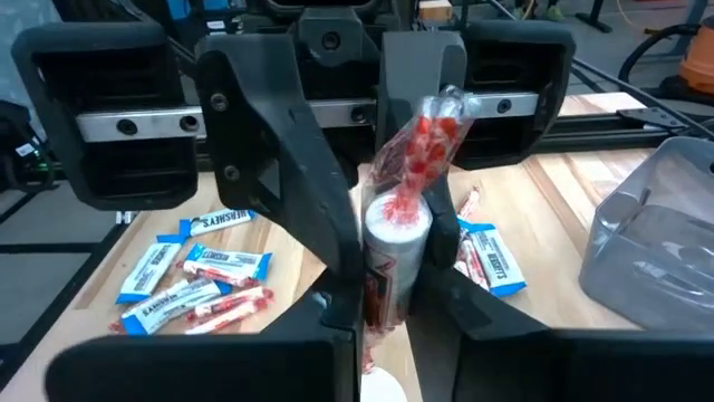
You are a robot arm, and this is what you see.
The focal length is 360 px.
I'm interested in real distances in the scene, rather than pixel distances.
From the spot at x=632, y=57 to the spot at x=353, y=46 it is 3169 mm.
Relative to the camera, the spot at x=404, y=38 sits at a depth of 116 mm.
Subtracting the depth of the spot at x=353, y=46 from that of the spot at x=219, y=264 gives 238 mm.
